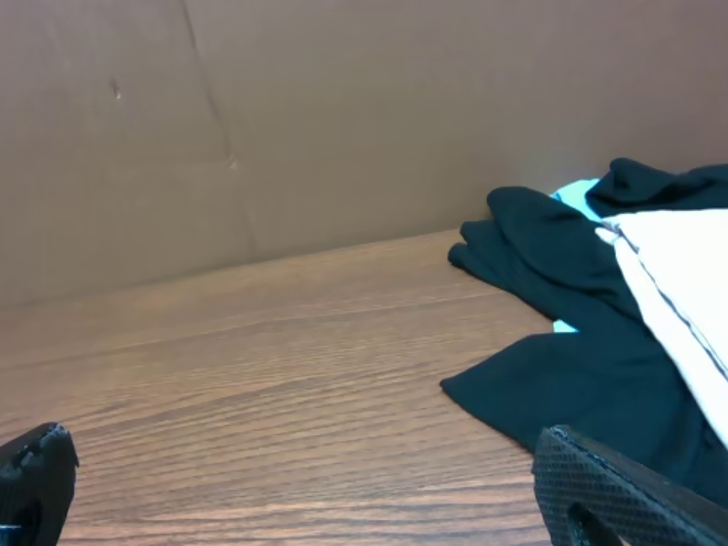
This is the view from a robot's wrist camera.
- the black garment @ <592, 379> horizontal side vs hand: right
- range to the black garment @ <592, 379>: 12.7 in
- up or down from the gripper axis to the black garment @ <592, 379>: down
